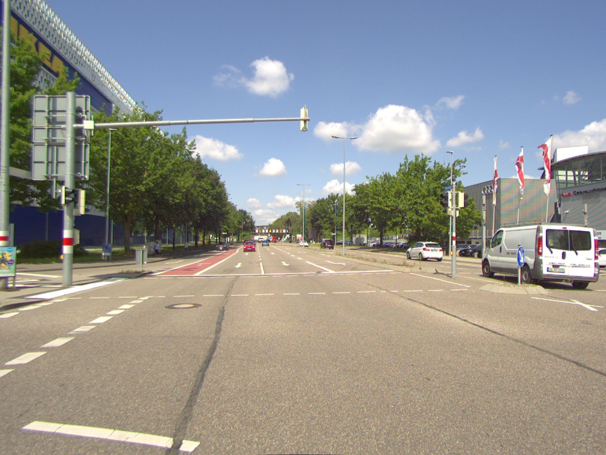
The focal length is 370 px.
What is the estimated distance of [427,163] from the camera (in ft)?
158

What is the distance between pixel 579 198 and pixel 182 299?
5103 centimetres

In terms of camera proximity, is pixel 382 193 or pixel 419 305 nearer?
pixel 419 305

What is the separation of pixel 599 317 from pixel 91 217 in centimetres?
6581

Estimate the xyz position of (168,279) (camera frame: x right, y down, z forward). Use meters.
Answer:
(-5.60, 2.08, 15.49)

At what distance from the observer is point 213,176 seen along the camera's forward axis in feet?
224

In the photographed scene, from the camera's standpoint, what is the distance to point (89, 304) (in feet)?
30.2

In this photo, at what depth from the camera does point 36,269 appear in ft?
69.2

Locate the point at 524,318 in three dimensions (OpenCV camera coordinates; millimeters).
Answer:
(4406, 1741, 7406)

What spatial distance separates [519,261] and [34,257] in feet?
107

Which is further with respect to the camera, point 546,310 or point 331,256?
point 331,256

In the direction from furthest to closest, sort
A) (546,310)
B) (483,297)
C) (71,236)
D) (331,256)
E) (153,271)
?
(331,256)
(153,271)
(71,236)
(483,297)
(546,310)

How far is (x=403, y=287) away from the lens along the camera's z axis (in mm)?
11728

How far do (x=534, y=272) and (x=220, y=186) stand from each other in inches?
2281

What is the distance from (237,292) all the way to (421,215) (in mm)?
35357

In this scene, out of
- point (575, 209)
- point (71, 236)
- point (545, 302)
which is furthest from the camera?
point (575, 209)

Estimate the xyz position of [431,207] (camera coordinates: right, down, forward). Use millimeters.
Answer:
(14802, -2223, 43081)

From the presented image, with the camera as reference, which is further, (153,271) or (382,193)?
(382,193)

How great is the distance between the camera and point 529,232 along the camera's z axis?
39.4 feet

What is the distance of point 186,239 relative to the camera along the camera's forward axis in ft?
215

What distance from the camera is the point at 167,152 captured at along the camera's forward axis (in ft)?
118

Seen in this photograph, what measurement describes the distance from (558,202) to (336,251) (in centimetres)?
3377

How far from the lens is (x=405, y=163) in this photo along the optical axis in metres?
50.1
